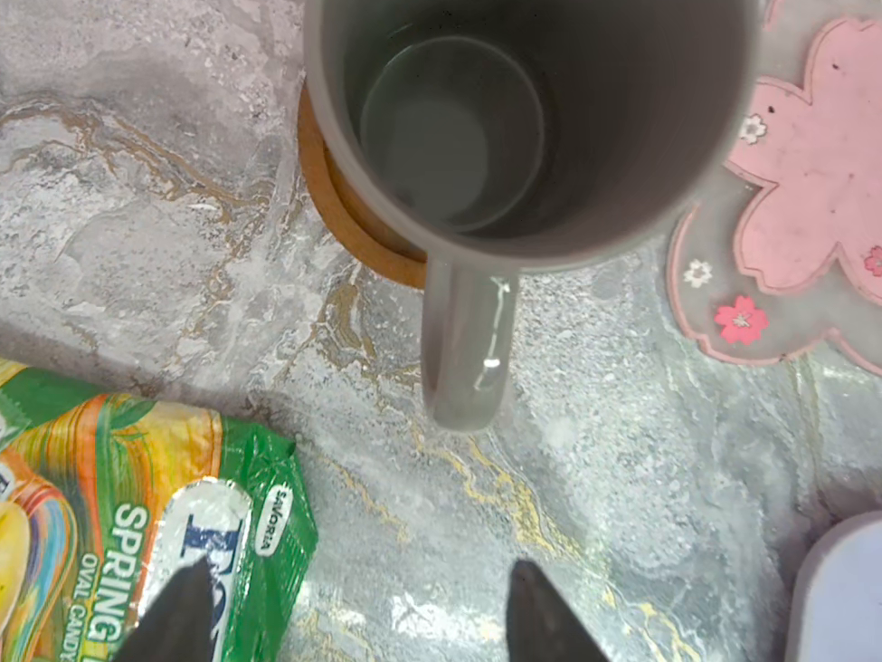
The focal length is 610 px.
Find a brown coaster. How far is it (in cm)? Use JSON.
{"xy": [369, 239], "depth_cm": 22.0}
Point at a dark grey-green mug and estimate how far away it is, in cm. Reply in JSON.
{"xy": [478, 43], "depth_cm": 21.9}
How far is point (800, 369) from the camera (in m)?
0.228
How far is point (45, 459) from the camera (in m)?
0.210
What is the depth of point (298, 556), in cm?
22.3
